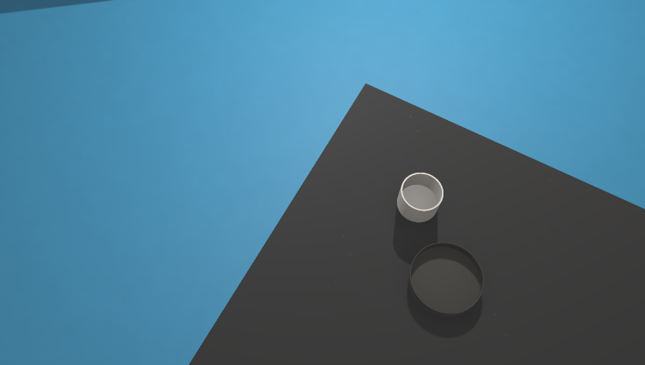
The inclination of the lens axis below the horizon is 63°.
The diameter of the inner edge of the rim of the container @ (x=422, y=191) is 7 centimetres.
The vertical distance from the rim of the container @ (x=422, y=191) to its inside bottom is 5 centimetres.
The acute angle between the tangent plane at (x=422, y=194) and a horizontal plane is 0°.
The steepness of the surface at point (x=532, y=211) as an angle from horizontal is 0°.
